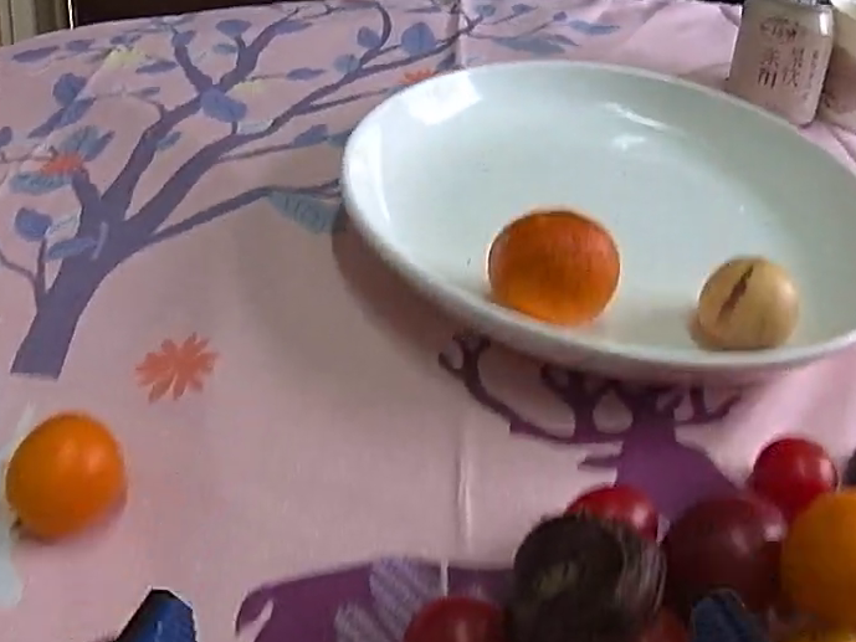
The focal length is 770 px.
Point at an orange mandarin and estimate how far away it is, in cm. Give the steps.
Position in the image: (554, 266)
Edge pixels: (490, 252), (619, 279)
Apparent size = √((619 - 490)² + (279 - 252)²) = 132 px
Actual size ≈ 4.6 cm
Depth = focal length × actual size / apparent size = 770 × 4.6 / 132 = 26.8 cm
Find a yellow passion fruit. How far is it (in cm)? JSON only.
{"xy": [747, 303], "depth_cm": 25.9}
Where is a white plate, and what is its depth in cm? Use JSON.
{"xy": [651, 173], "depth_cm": 38.2}
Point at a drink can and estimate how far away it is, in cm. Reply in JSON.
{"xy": [784, 51], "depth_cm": 41.3}
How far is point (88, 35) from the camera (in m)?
0.520
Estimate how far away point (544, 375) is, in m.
0.278
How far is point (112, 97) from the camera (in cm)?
44.2
